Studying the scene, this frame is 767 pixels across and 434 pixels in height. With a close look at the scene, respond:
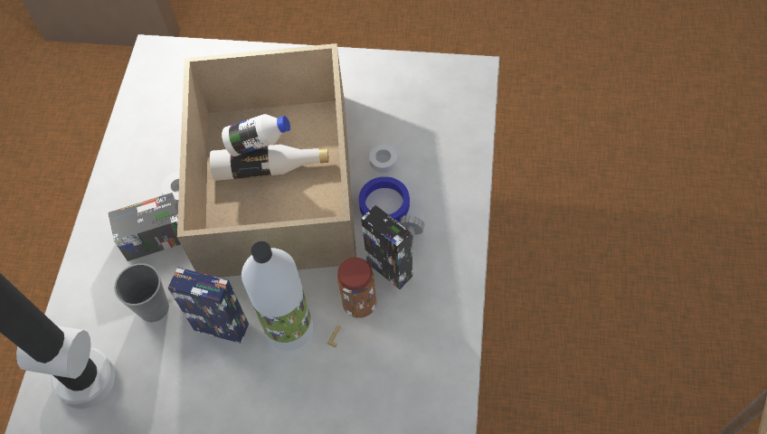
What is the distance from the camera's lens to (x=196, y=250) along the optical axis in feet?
4.98

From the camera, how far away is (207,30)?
2.86m

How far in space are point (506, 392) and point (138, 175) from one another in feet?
3.56

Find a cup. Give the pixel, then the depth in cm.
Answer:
(140, 289), 157.6 cm

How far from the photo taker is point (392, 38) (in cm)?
281.2

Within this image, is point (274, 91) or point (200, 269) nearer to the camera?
point (200, 269)

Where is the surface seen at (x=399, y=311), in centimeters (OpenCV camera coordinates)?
(2.9, 17.4, 156.9)

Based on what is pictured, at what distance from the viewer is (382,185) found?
5.558 ft

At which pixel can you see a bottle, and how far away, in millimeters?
[263,162], 1677 millimeters

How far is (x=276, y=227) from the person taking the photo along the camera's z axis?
1.47 metres

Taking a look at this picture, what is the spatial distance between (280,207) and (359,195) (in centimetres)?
15.9

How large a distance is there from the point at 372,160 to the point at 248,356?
0.46m

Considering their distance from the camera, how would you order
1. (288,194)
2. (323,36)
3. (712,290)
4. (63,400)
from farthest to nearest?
1. (323,36)
2. (712,290)
3. (288,194)
4. (63,400)

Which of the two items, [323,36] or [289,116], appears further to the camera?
[323,36]

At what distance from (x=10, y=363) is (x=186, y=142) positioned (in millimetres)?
1113

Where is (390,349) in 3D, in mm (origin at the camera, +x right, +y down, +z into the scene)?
(12, 238, 1533)

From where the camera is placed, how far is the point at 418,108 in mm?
1796

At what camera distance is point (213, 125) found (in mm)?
1792

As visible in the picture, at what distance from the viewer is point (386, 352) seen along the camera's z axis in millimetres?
1531
